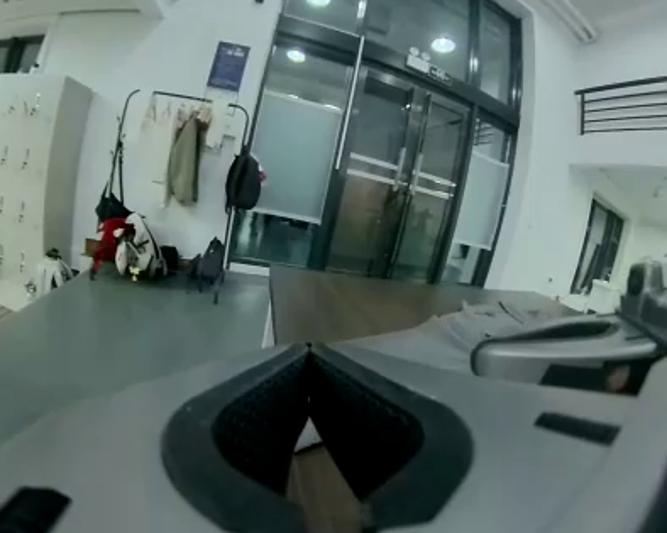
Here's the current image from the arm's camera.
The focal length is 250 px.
The shirt at column 501, row 318 vs pixel column 395, row 75, which is nearer the lens? Answer in a sentence.
Between the shirt at column 501, row 318 and pixel column 395, row 75, the one more in the foreground is the shirt at column 501, row 318.

Along the camera's optical axis, how much farther is pixel column 336, row 195 than pixel column 278, row 274? Answer in a sentence.
The depth gap between pixel column 278, row 274 and the farther pixel column 336, row 195 is 6ft.

Need depth of pixel column 88, row 305 from the camera. Answer in a sentence.
The range from the camera to pixel column 88, row 305 is 4ft.

Compute the depth of pixel column 352, row 137 in camera coordinates. Answer in a sentence.
Measured from the camera, pixel column 352, row 137 is 8ft away.

From this vantage point, how far off is pixel column 259, row 66? Answer in a sentence.
The distance between the camera and pixel column 259, row 66 comes out to 6ft.

